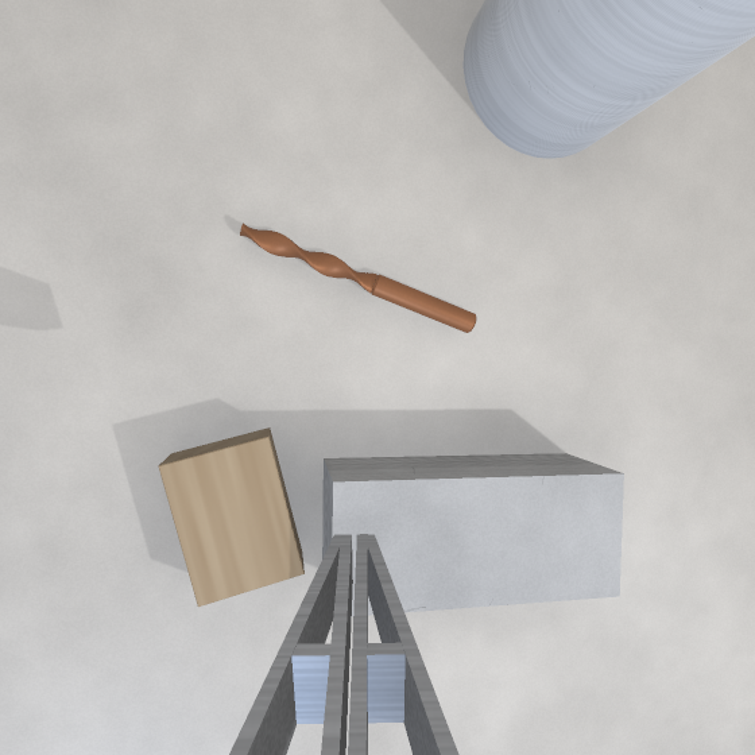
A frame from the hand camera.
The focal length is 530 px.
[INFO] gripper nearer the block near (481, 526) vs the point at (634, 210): The block near (481, 526)
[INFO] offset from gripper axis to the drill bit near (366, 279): Right 0.1 in / up 1.5 in
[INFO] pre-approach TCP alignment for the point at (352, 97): Left 0.1 in / up 4.1 in
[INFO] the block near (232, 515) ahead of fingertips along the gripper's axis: 2.6 in
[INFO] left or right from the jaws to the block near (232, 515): Left
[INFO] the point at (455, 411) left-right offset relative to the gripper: Right 1.5 in
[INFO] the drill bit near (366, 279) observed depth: 7.8 in
